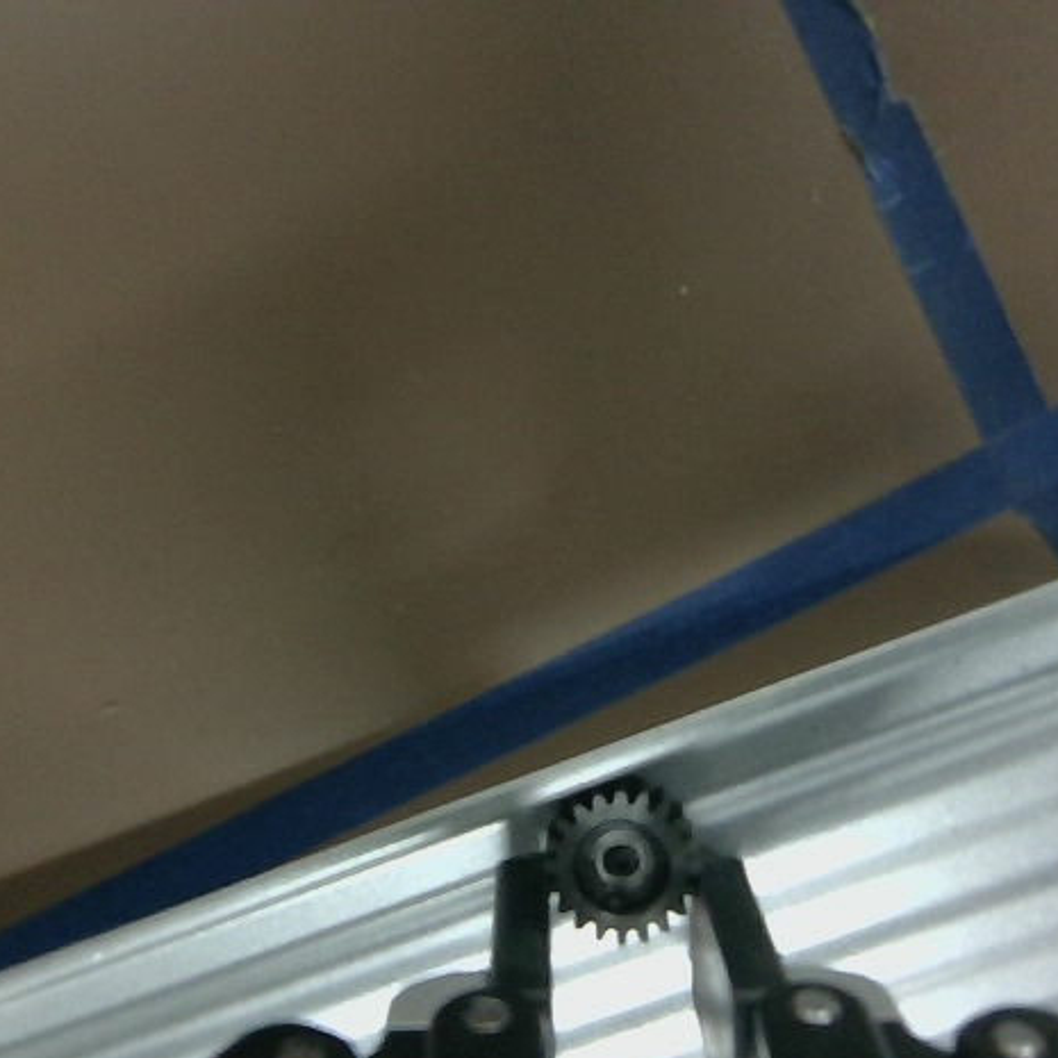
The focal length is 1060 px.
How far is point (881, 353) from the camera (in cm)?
14.8
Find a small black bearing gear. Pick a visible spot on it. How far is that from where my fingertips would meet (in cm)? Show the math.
Where the fingertips would meet: at (619, 927), depth ≈ 16.0 cm
Small black bearing gear: at (620, 840), depth ≈ 14.8 cm
Ahead = object depth − fingertip depth = 14.8 − 16.0 = -1.2 cm
Right of the fingertips ≈ -0.1 cm
Down from the fingertips ≈ -1.6 cm
Distance = √(ahead² + right² + down²) = √((-1.2)² + (-0.1)² + (-1.6)²) = 2.0 cm
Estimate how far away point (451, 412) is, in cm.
15.2
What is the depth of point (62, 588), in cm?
15.7
